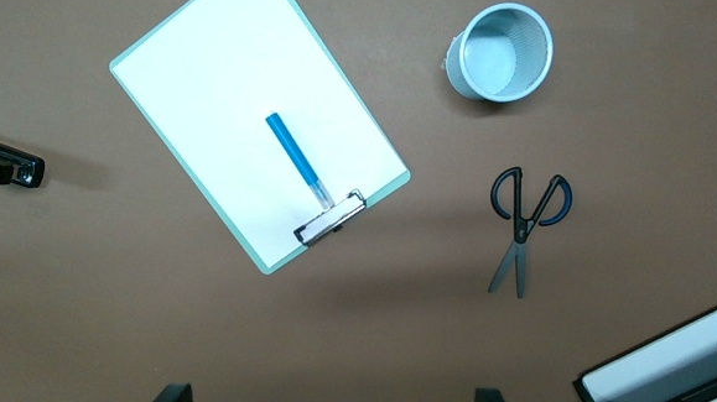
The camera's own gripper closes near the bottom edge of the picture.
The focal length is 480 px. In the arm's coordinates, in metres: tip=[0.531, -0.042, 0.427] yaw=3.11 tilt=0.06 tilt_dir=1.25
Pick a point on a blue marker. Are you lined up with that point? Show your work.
Blue marker: at (274, 119)
Going straight down, the gripper lands at: (363, 213)
Offset right in the picture: about -0.100 m
Offset up in the picture: about 0.114 m
Picture right, in the arm's axes = (cos(yaw), sin(yaw)) = (cos(3.11), sin(3.11)) = (-1.000, 0.032)
Picture up, in the arm's axes = (-sin(yaw), cos(yaw)) = (-0.032, -1.000)
Move = offset right * picture right + offset up * picture up = -0.100 * (-1.000, 0.032) + 0.114 * (-0.032, -1.000) = (0.096, -0.117) m
Target = tip + move = (0.531, -0.042) + (0.096, -0.117) = (0.627, -0.159) m
Length of the move = sqrt(0.096^2 + (-0.117)^2) = 0.151 m
Lined up (within 0.02 m)? 0.151 >= 0.02, so no
